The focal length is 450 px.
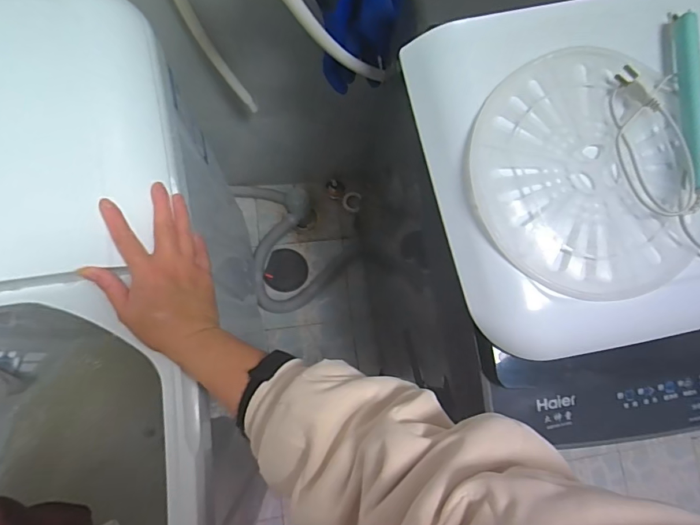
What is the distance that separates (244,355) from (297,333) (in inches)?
33.88

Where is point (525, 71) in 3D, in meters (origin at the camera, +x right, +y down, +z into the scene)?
(0.166, -0.180, 0.405)

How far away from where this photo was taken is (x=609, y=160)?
390 mm

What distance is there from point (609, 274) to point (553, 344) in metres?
0.08

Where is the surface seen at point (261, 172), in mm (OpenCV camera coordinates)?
(-253, -260, 1316)

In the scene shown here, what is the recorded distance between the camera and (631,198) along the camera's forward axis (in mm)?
385

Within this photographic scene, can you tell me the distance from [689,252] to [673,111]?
0.441 ft

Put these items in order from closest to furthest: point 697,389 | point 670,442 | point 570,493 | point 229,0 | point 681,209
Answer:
point 570,493 < point 681,209 < point 697,389 < point 229,0 < point 670,442

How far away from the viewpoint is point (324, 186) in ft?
4.38

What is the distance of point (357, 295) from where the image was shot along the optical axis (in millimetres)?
1299

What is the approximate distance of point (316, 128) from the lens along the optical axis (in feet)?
3.58

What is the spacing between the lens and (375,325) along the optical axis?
3.944 ft

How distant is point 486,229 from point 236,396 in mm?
256

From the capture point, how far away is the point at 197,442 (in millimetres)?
439

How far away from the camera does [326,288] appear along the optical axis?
1.26 meters

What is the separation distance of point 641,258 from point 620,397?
15.1 cm

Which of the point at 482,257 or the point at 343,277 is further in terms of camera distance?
the point at 343,277

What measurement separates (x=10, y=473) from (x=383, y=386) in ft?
2.58

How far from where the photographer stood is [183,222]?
0.47 metres

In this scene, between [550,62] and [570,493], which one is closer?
[570,493]

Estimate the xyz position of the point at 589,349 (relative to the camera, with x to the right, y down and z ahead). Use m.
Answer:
(0.230, 0.084, 0.408)

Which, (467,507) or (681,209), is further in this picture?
(681,209)

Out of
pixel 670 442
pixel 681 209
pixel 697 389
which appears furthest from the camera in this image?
pixel 670 442
